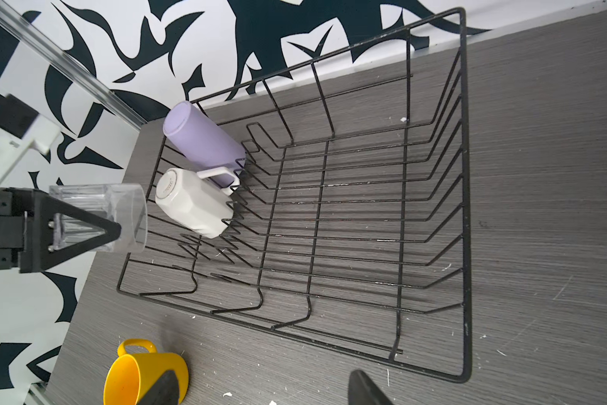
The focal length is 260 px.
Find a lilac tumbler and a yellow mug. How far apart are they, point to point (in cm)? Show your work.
Lilac tumbler: pixel (205, 143), depth ~ 40.0 cm
Yellow mug: pixel (127, 391), depth ~ 38.4 cm
Gap in the image plane ~ 36.5 cm
Depth gap = 40.0 - 38.4 = 1.6 cm
Straight-line distance = sqrt(gap in the image plane**2 + depth gap**2) = sqrt(36.5**2 + 1.6**2) = 36.5 cm
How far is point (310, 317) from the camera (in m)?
0.36
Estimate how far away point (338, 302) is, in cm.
34.6
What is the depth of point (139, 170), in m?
0.69
